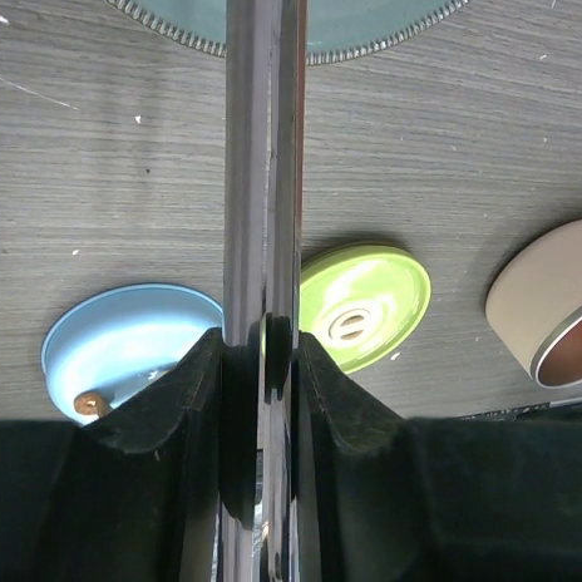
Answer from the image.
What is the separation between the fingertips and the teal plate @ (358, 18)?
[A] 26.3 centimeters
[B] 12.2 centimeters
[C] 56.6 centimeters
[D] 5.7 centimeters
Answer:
[B]
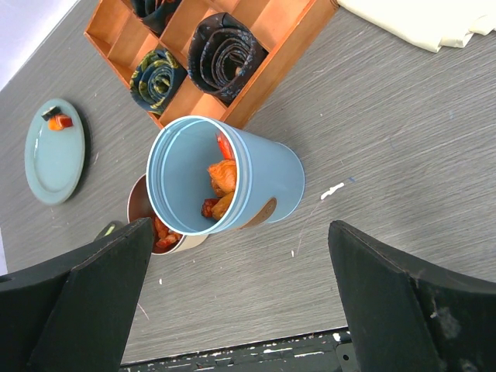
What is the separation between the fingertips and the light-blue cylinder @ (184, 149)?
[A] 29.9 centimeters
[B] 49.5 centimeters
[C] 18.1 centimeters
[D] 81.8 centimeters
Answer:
[C]
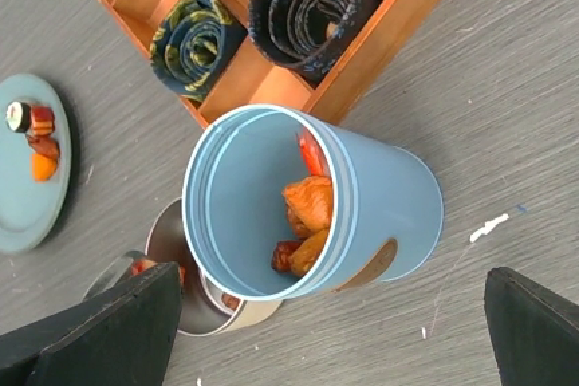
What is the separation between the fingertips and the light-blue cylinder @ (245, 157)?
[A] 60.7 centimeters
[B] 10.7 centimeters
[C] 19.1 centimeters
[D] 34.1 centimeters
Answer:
[C]
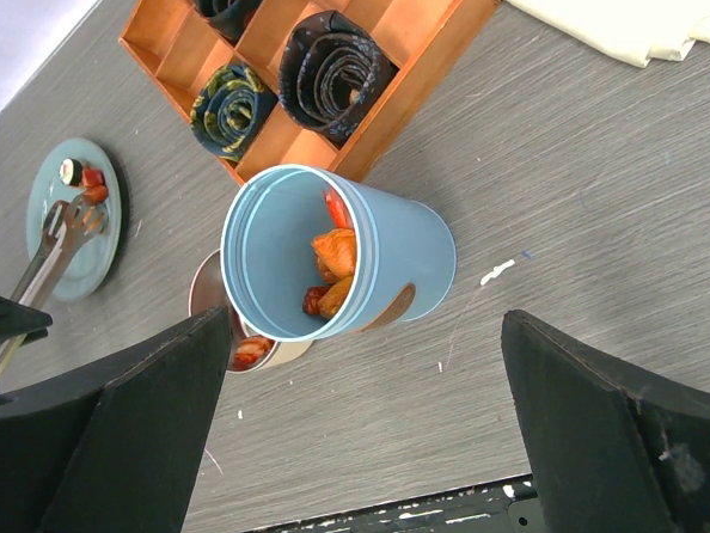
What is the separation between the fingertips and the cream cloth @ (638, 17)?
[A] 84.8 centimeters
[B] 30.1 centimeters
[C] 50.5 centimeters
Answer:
[B]
